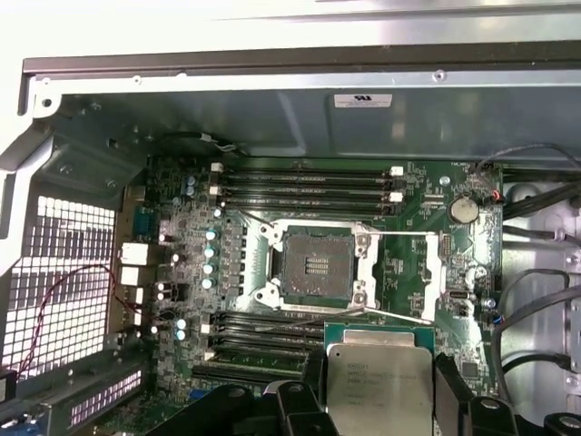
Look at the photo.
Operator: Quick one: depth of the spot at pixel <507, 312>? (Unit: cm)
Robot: Somewhere near 26.2 centimeters.
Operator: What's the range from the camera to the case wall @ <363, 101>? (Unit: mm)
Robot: It's roughly 186 millimeters from the lens.
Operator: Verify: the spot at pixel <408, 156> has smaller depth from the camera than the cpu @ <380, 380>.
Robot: no
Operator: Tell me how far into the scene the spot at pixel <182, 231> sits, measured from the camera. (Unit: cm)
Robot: Roughly 30.5 centimeters.
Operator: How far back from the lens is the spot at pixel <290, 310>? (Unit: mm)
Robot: Somewhere near 283 millimeters.
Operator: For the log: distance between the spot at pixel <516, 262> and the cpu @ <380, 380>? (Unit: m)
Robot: Estimated: 0.189 meters.
